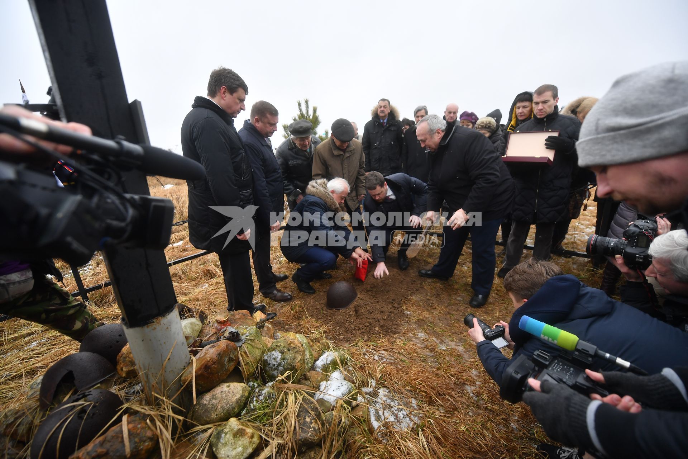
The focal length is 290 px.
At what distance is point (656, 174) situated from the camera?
93cm

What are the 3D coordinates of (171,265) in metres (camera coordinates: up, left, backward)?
(-0.53, 2.57, -4.38)

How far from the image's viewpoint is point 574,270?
4336 mm

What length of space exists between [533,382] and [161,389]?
1787 millimetres

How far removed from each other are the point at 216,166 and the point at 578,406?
266 centimetres

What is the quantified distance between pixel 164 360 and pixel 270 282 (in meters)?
2.27

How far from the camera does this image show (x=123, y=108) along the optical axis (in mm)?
1277

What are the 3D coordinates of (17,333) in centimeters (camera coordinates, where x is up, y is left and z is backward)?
(-103, 323, -290)

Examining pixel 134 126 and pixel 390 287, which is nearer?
pixel 134 126

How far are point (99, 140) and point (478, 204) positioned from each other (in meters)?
3.31

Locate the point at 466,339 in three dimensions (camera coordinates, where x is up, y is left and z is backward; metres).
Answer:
(-1.12, -1.25, -2.99)

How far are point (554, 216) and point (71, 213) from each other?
451 cm

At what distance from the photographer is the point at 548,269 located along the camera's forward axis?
2006mm

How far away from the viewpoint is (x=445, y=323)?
3.30 m

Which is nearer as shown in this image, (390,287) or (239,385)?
(239,385)

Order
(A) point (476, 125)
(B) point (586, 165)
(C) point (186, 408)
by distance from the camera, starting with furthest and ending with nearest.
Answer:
(A) point (476, 125)
(C) point (186, 408)
(B) point (586, 165)

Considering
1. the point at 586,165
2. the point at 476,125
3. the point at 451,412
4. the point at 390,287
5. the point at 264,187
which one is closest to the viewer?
the point at 586,165

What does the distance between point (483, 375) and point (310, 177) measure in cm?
372

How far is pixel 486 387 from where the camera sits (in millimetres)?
2322

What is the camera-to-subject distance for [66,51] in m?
1.11

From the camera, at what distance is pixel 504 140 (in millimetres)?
4980

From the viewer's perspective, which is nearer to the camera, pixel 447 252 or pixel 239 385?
pixel 239 385

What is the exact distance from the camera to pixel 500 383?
1563mm
